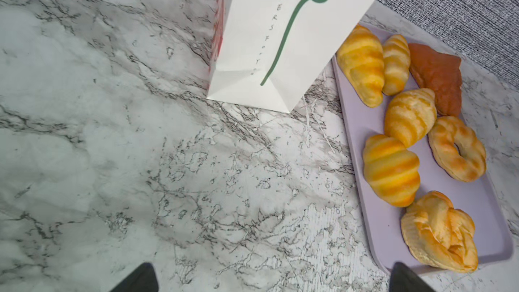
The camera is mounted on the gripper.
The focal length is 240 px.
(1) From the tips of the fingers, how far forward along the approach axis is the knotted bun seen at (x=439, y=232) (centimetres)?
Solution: 14.5 cm
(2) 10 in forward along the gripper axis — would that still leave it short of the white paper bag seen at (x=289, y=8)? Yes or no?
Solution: no
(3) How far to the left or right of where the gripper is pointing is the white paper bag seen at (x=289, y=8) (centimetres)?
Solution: 1.8 cm to the right
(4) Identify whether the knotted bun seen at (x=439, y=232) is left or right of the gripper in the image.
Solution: right
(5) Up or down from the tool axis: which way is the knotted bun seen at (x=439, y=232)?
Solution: down
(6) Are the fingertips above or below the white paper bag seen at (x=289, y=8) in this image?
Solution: below
